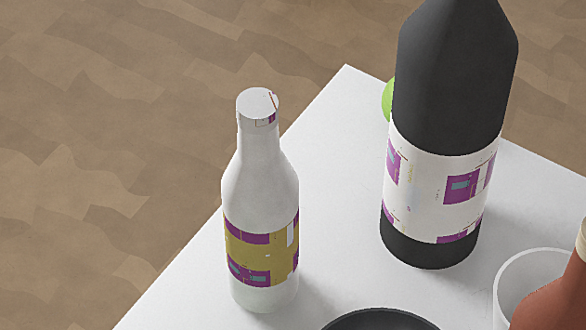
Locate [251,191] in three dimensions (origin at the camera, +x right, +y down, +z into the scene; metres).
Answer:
(-0.031, 0.020, 0.855)

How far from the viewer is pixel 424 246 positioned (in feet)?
3.199

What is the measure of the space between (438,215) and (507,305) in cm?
9.1

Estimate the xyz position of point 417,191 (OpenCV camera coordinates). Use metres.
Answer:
(0.099, 0.022, 0.923)

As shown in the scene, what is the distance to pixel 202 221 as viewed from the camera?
195.4 centimetres

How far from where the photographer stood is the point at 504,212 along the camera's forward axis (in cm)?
103.9

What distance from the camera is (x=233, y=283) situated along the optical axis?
3.145 ft

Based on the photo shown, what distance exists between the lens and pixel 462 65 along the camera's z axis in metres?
0.813

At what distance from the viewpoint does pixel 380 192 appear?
1.053m

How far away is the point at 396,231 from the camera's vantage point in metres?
0.982

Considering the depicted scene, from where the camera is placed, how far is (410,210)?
0.945 meters

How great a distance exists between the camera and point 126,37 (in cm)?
222.8

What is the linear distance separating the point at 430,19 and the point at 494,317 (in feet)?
0.769

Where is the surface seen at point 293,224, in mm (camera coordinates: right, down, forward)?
(0, 46, 897)

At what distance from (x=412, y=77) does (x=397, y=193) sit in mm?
139
